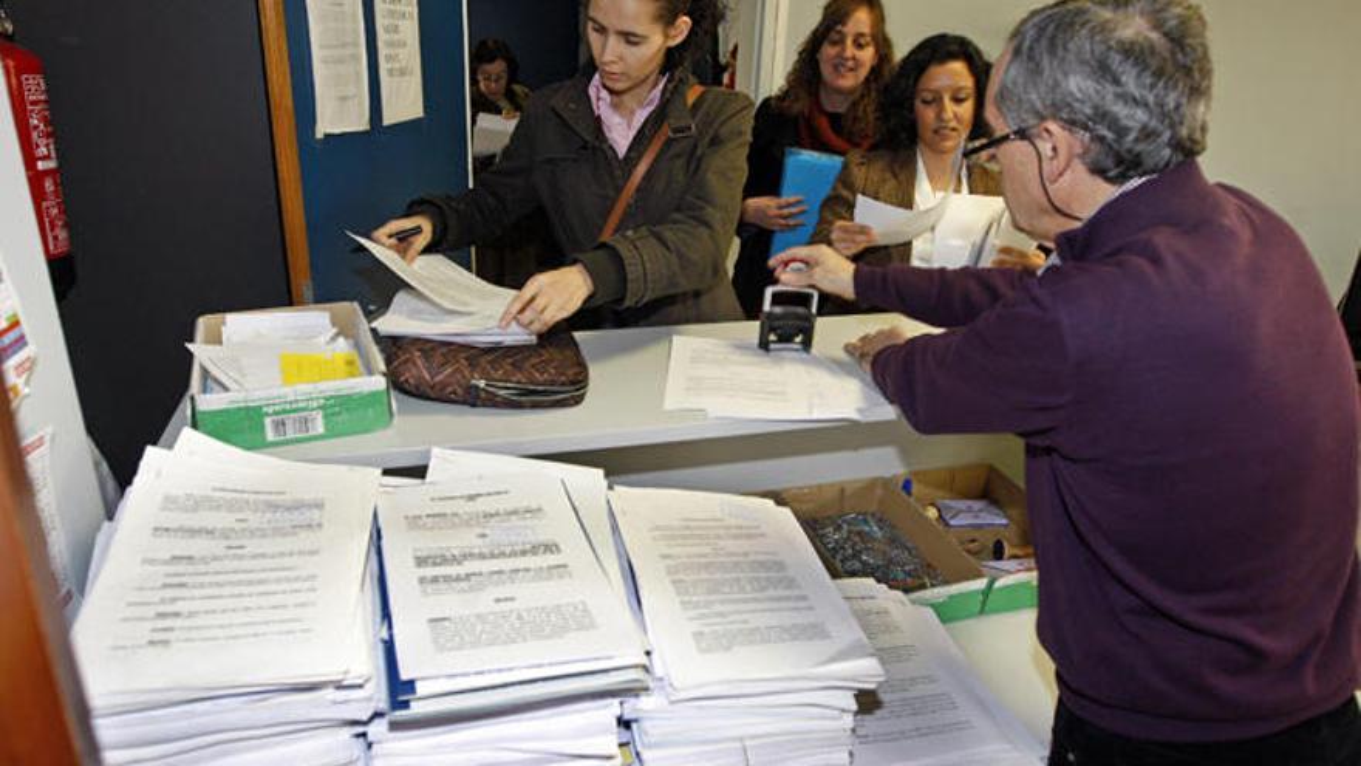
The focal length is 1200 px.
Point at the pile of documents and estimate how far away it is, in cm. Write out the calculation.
Pixel: (767, 383)
Edge pixels: (667, 370), (891, 406)
Apparent size = sqrt((891 - 667)**2 + (406 - 370)**2) = 227 px
Actual size ~ 26.6 cm
Distance = focal length * actual size / apparent size = 1200 * 26.6 / 227 = 140.6 cm
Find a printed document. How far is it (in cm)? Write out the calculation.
Pixel: (228, 581)
Edge pixels: (76, 646), (370, 519)
Apparent size = sqrt((370 - 76)**2 + (646 - 519)**2) = 320 px
Actual size ~ 27.5 cm
Distance = focal length * actual size / apparent size = 1200 * 27.5 / 320 = 103.1 cm
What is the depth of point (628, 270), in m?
1.459
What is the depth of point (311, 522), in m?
1.121
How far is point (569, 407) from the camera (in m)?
1.340
